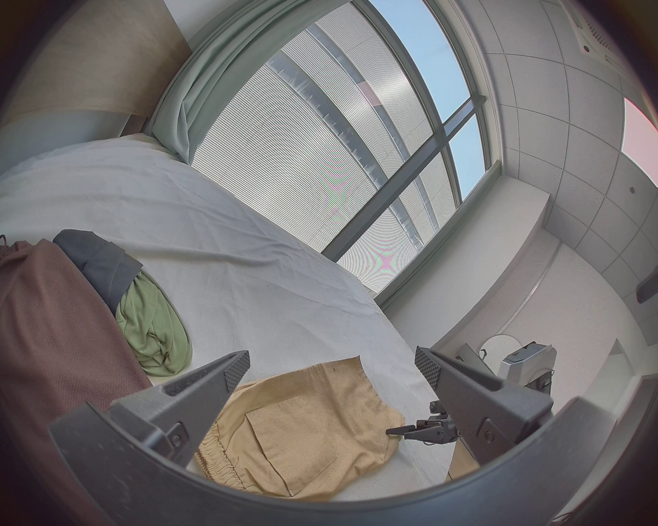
**Which is the more faraway one, the spot at pixel (343, 128) or the spot at pixel (307, 409)?**
the spot at pixel (343, 128)

**Which is the more faraway one, the spot at pixel (449, 274) or the spot at pixel (212, 195)?**
the spot at pixel (449, 274)

**Which is the more faraway one, the spot at pixel (280, 399) or the spot at pixel (461, 353)?**
the spot at pixel (461, 353)

**Could you estimate how far the spot at pixel (394, 149) is from the camera, in centimetres?**
131.9cm

**Can you measure the spot at pixel (280, 399) to the spot at pixel (461, 353), in centimetres?**
249.3cm

